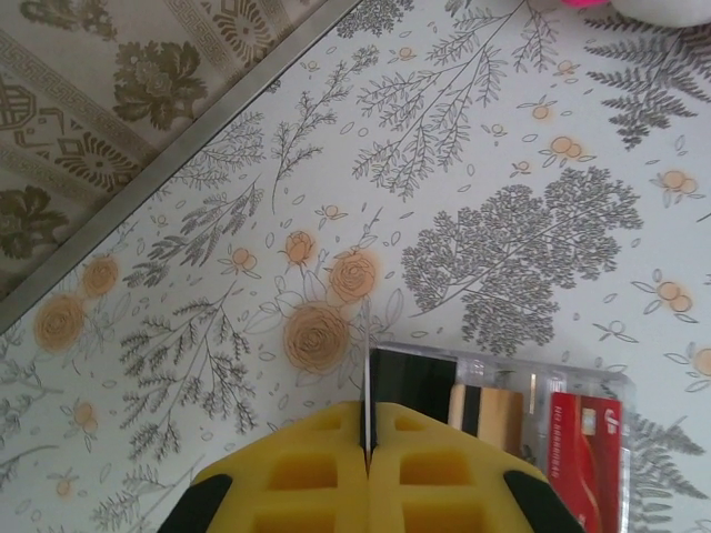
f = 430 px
[request] distance camera pixel (676, 113)
Give it in cm.
[reply] About 23.8 cm from the camera.
[request] Given the cards at pixel (500, 416) and pixel (639, 234), return the one closer to the camera.
[reply] It's the cards at pixel (500, 416).
[request] How far from the camera would you say pixel (73, 244) is in cm?
[reply] Around 31.9 cm.
